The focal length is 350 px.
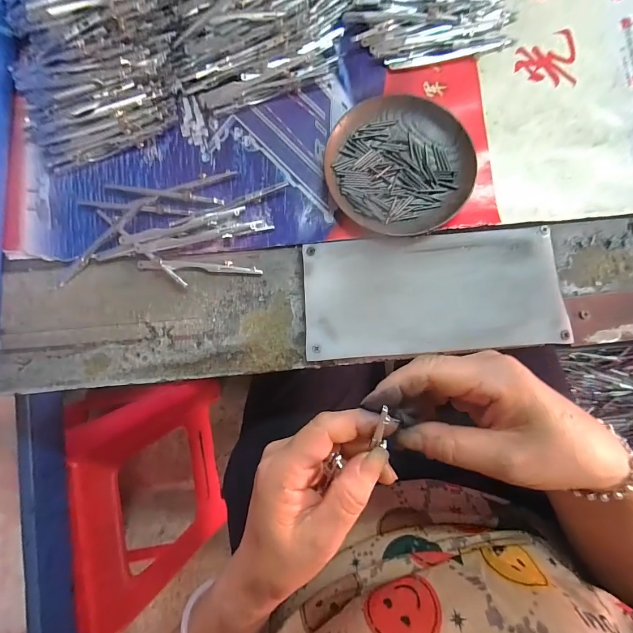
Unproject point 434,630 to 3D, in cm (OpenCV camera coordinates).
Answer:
(7.0, 18.6, 20.7)

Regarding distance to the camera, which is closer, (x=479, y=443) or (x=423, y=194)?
(x=479, y=443)

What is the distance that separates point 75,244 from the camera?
0.30 metres

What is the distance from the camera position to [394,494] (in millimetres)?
323

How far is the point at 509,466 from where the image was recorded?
181 millimetres

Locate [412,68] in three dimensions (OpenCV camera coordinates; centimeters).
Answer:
(8.4, -21.6, 30.5)

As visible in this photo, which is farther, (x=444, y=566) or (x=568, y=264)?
(x=568, y=264)

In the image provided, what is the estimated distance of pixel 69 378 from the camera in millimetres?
286

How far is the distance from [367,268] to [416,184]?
3.25 inches

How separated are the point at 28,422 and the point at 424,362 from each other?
1.416 feet

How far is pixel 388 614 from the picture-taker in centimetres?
21.8

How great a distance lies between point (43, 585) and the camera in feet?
1.25

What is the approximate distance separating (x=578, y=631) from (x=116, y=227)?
0.41 metres

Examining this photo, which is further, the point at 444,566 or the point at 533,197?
the point at 533,197

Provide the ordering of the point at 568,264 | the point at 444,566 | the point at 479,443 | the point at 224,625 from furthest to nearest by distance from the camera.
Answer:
the point at 568,264 > the point at 444,566 > the point at 224,625 > the point at 479,443

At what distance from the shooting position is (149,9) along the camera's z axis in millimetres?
287

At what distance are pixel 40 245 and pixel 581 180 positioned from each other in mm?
455

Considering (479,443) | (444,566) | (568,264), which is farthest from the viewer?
(568,264)

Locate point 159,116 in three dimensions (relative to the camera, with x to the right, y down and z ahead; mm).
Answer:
(-133, -169, 296)

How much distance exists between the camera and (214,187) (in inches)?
11.77

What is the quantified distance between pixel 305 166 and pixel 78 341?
0.788ft

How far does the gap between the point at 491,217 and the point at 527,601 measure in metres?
0.26

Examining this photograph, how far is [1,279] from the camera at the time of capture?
29.4 cm
